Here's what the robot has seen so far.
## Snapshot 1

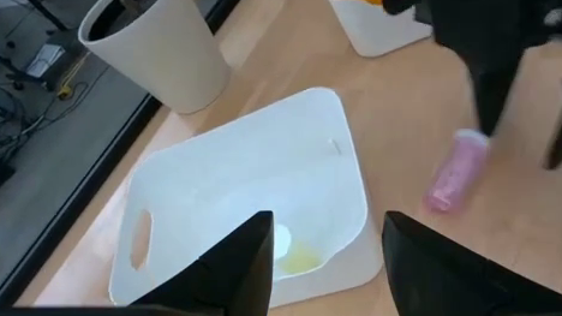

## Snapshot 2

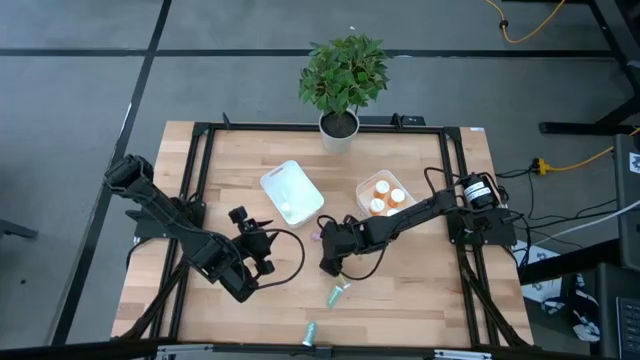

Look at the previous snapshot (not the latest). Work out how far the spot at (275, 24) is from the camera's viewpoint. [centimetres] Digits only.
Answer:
53.9
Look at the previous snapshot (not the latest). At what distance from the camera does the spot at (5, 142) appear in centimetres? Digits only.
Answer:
271.0
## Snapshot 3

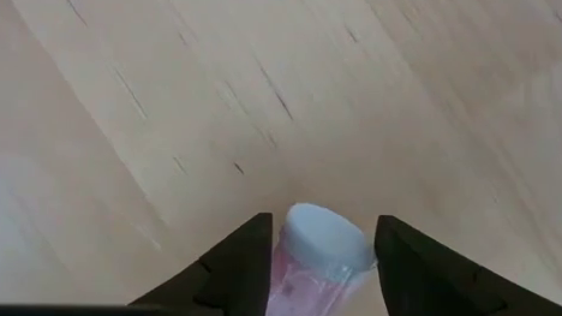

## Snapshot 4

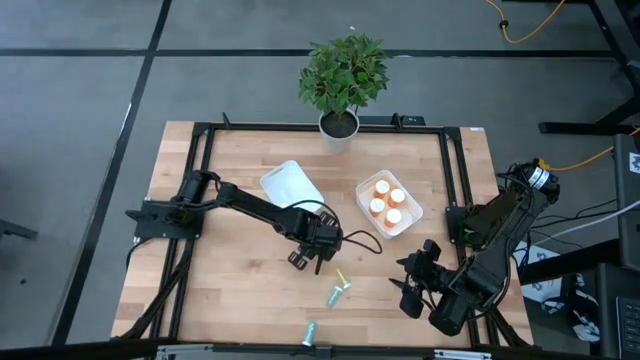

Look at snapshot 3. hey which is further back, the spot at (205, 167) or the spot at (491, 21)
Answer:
spot at (205, 167)
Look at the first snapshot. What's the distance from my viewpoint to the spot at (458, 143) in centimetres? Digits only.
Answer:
30.6
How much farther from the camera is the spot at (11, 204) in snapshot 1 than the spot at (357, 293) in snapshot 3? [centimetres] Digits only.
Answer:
224.9
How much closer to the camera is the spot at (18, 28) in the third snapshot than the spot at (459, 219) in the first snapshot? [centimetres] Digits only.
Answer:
14.5
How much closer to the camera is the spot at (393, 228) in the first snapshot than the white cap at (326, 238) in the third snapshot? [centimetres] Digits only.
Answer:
2.3
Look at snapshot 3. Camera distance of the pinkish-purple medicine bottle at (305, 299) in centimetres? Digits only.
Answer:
11.9
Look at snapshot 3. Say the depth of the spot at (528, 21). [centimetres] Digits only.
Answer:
9.9
